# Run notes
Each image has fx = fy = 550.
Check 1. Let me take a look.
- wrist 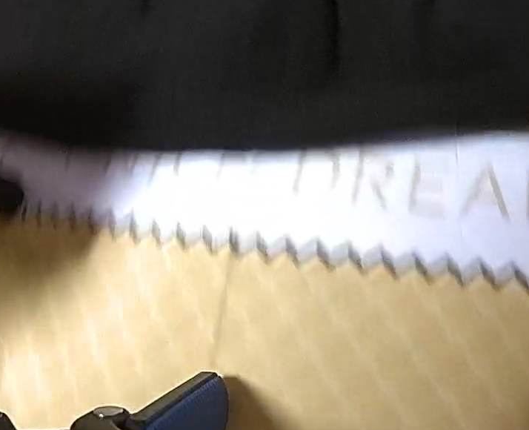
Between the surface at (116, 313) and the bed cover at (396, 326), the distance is 3.6in.
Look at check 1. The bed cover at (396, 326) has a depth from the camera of 5.9in.
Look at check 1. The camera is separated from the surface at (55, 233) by 7.8in.
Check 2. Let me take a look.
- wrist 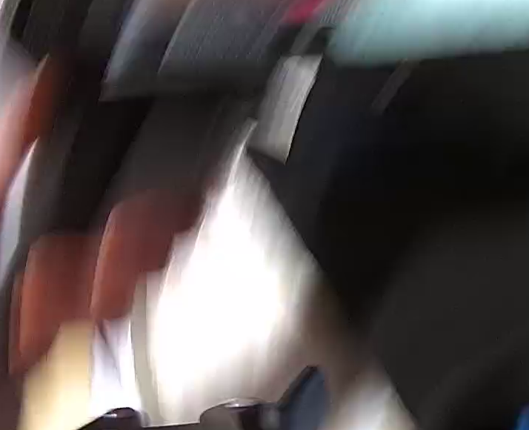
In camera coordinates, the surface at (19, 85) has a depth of 7.1in.
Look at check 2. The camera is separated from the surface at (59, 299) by 7.3in.
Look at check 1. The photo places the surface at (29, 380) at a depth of 6.9in.
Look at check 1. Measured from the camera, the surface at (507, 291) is 5.7in away.
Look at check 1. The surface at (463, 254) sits 6.0in from the camera.
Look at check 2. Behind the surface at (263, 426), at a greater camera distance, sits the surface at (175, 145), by 3.5in.
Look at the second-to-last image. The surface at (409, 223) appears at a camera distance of 6.3in.
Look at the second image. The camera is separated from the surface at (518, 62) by 8.1in.
